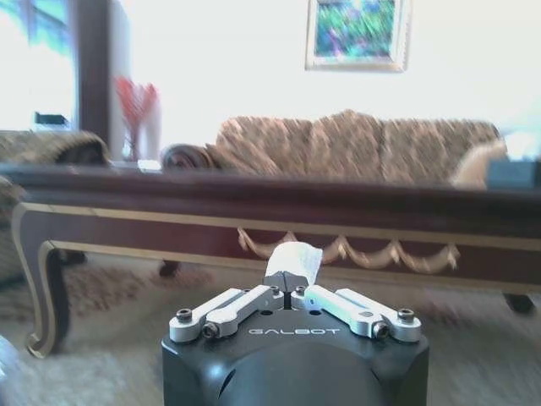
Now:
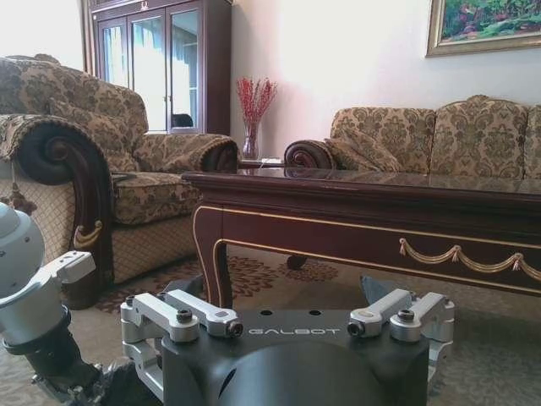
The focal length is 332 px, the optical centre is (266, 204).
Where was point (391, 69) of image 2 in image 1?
[273, 80]
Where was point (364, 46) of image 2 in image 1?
[248, 56]
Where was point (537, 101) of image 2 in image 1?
[389, 117]
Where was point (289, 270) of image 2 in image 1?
[159, 278]
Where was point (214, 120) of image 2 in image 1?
[88, 120]
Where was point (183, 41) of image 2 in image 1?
[49, 28]
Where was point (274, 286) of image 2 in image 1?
[138, 297]
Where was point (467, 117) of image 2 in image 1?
[338, 129]
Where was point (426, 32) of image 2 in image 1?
[304, 48]
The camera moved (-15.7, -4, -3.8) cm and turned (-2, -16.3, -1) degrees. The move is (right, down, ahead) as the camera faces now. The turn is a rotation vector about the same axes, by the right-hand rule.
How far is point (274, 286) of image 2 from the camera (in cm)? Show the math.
Same point in image 1: (138, 297)
Lens distortion: small
Corrected for the turn = (138, 297) rotated by (2, 16.3, 1) degrees = (237, 278)
Parallax in x = 237 − 274 = -37 px
Pixels from centre = 237 − 266 = -29 px
Depth = (focal length × move right − pixels from centre × move ahead) / parallax = (332 × (-15.7) − (-29) × (-3.8)) / (-37) = (-5212.4 − 110.2) / (-37) = -5322.6 / (-37) = 143.9 cm
